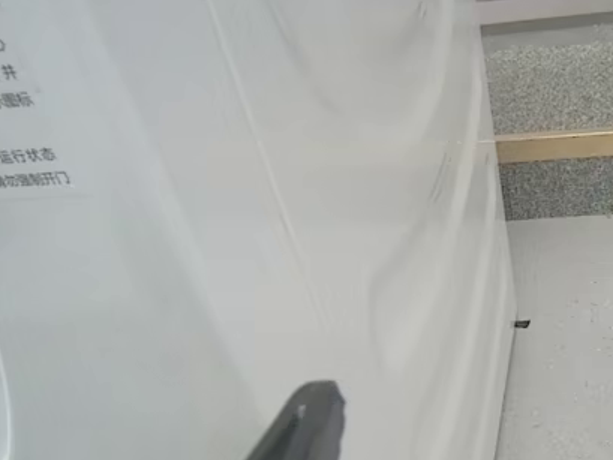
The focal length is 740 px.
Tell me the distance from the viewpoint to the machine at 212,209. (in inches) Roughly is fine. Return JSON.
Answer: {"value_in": 9}
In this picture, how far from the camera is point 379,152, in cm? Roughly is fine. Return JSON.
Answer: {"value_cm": 36}
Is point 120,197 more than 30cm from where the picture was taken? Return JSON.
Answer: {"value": false}
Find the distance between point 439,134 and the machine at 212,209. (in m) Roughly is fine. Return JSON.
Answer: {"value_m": 0.27}
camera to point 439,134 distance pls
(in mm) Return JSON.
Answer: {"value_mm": 467}
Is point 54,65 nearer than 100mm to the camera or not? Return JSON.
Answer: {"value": false}
